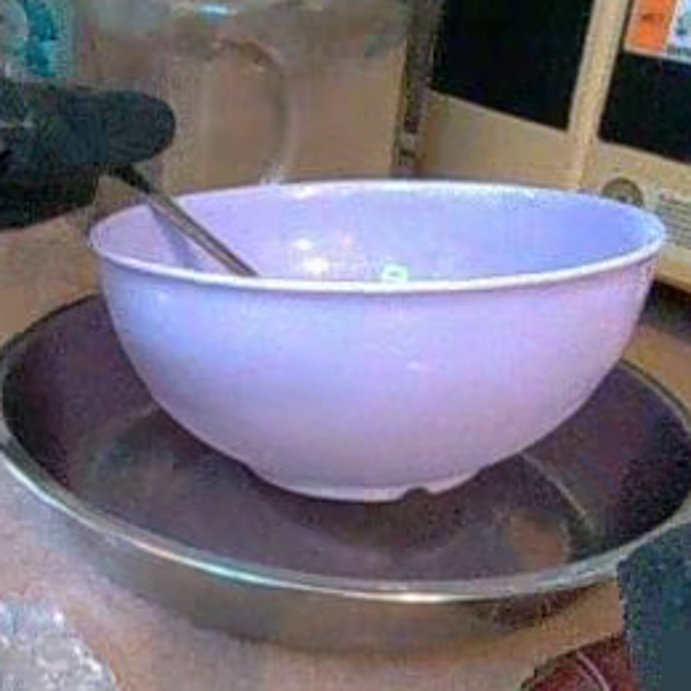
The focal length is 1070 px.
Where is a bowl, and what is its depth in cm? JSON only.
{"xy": [378, 333], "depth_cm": 21.6}
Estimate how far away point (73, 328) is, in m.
0.30
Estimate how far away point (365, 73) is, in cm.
40.8
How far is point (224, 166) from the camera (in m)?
0.41
